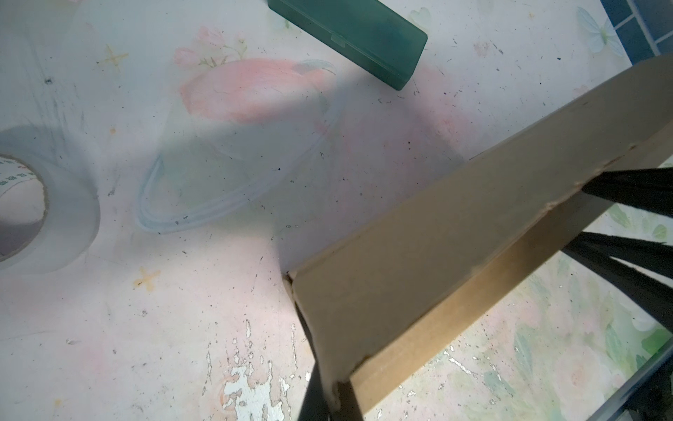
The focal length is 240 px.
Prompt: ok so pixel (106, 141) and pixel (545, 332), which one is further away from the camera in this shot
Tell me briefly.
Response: Pixel (545, 332) is further.

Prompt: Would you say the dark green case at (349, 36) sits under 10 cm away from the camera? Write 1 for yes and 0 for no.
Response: 0

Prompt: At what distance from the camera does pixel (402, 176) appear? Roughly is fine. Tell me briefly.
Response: The depth is 30 cm.

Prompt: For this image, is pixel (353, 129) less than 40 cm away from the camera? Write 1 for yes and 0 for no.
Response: 1

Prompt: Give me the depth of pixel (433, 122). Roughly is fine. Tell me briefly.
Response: Roughly 32 cm from the viewpoint.

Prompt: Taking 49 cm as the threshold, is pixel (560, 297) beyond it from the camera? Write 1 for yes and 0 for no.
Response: 0

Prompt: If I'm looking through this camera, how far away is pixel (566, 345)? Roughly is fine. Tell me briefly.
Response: Somewhere near 32 cm.

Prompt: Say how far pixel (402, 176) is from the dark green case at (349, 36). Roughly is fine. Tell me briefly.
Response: I'd say 17 cm.

